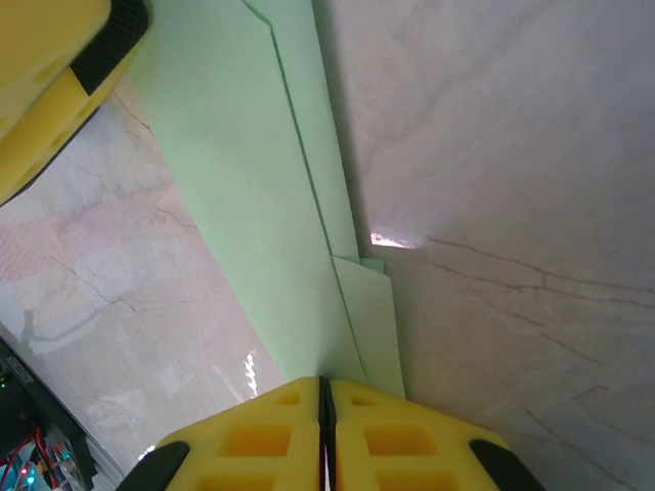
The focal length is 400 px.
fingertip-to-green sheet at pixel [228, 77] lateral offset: Left by 2.0 cm.
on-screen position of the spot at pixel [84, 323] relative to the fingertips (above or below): Above.
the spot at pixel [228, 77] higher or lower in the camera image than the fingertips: Higher.
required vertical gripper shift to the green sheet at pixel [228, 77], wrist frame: Up by 6.8 cm.
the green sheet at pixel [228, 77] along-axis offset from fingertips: 1.6 cm.
